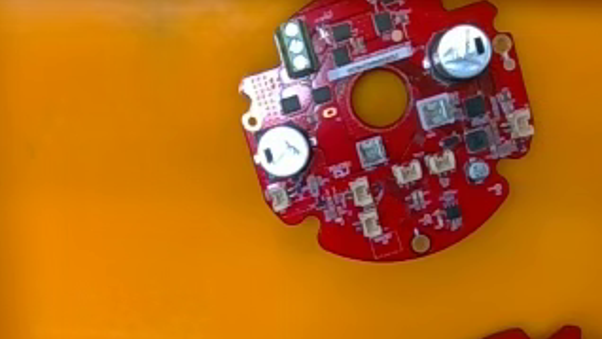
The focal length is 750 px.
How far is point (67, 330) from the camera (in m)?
0.284
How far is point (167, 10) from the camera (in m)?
0.242
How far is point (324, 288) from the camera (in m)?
0.274
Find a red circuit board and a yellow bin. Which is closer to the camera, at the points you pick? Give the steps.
Red circuit board: pixel (440, 169), depth ≈ 24.1 cm
Yellow bin: pixel (70, 294), depth ≈ 27.9 cm
Depths: 24.1 < 27.9
Answer: red circuit board
